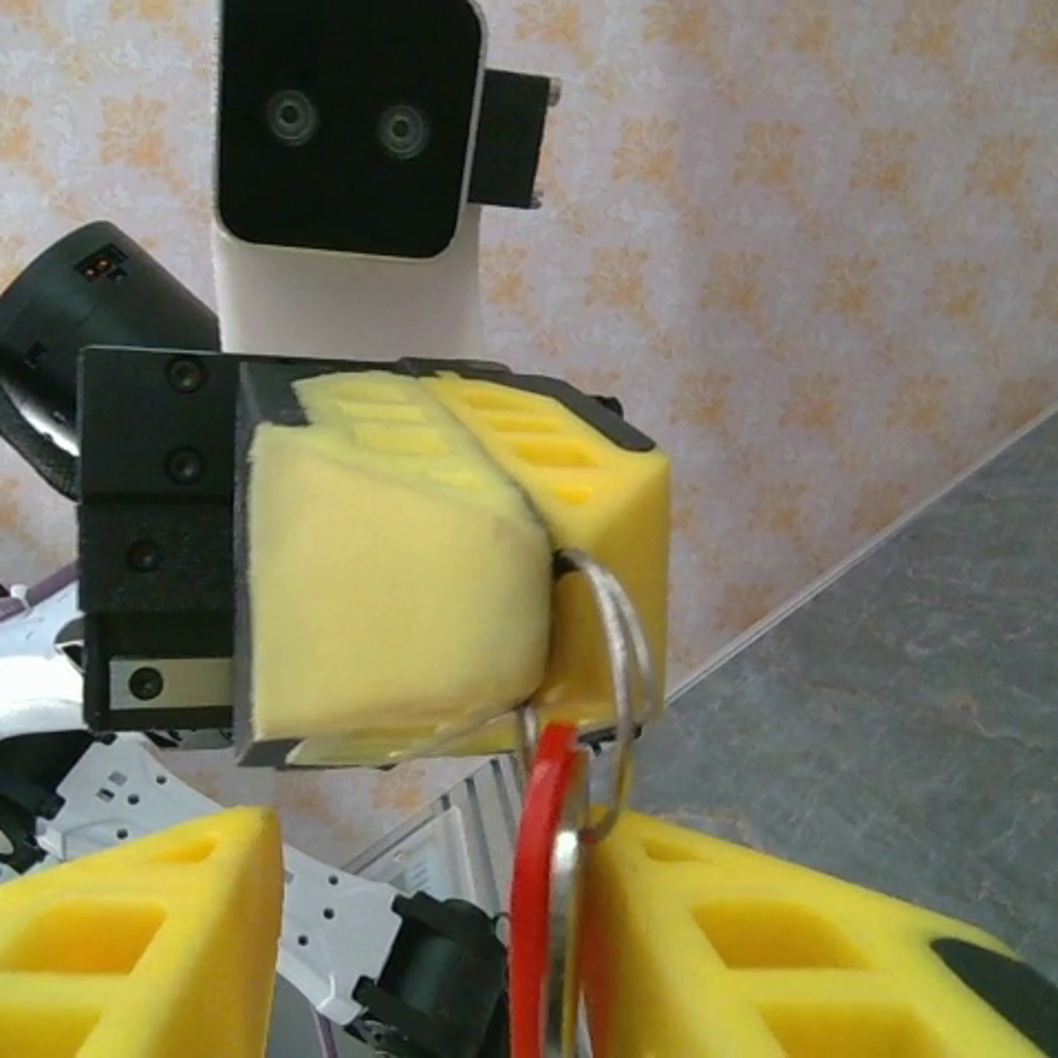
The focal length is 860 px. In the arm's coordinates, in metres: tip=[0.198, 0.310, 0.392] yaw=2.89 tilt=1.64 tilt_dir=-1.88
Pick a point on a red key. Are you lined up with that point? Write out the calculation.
Red key: pixel (543, 884)
Spot straight below the gripper: (428, 846)
Offset right in the picture ≈ 0.015 m
Offset up in the picture ≈ -0.019 m
Picture right, in the arm's axes = (cos(yaw), sin(yaw)) = (cos(2.89), sin(2.89)) = (-0.969, 0.249)
Picture up, in the arm's axes = (-sin(yaw), cos(yaw)) = (-0.249, -0.969)
Move = offset right × picture right + offset up × picture up = 0.015 × (-0.969, 0.249) + (-0.019) × (-0.249, -0.969) = (-0.010, 0.022) m
New position = tip + move = (0.198, 0.310) + (-0.010, 0.022) = (0.188, 0.332) m
Distance to move = √((-0.010)² + 0.022²) = 0.024 m
Lined up (within 0.02 m)? 0.024 ≥ 0.02, so no
